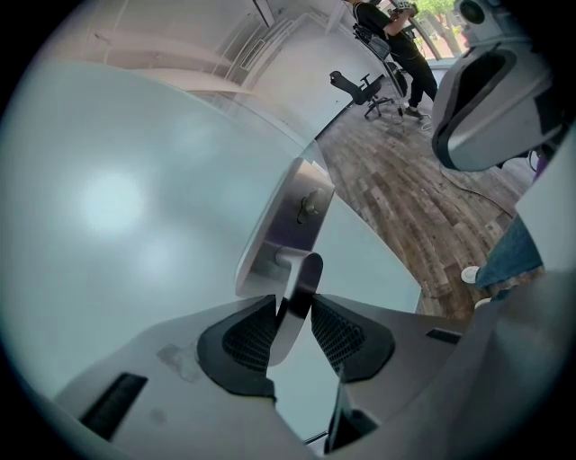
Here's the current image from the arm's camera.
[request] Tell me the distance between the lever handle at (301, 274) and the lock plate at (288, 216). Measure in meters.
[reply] about 0.056 meters
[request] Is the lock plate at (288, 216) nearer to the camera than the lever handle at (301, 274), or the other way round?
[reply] the lever handle
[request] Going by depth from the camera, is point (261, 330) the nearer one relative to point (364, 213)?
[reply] yes
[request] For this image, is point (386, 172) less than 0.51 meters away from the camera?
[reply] no
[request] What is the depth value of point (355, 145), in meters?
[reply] about 2.004 meters
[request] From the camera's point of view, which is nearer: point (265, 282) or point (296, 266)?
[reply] point (296, 266)
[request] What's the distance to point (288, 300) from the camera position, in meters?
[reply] about 0.090 meters
